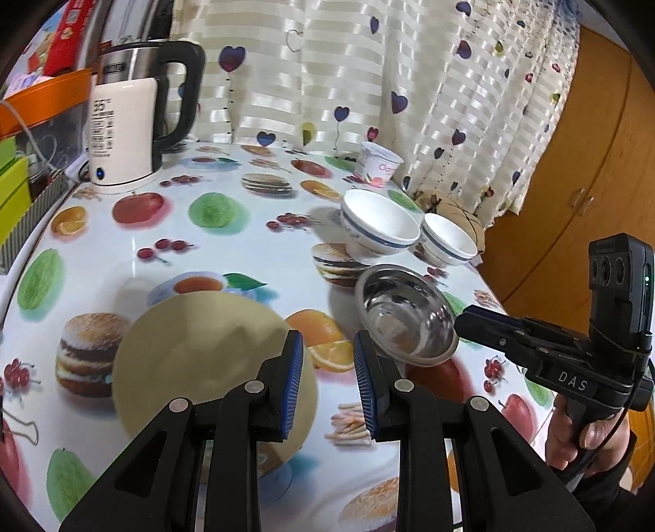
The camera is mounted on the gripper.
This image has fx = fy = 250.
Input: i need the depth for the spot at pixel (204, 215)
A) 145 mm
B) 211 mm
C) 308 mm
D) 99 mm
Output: C
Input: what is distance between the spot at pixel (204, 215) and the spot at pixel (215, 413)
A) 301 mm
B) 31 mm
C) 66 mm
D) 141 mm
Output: A
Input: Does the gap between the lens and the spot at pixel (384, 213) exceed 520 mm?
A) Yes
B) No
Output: B
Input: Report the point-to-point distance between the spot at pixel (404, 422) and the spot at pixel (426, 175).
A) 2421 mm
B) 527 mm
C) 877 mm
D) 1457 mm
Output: C
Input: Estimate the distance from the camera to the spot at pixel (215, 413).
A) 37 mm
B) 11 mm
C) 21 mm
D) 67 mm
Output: D
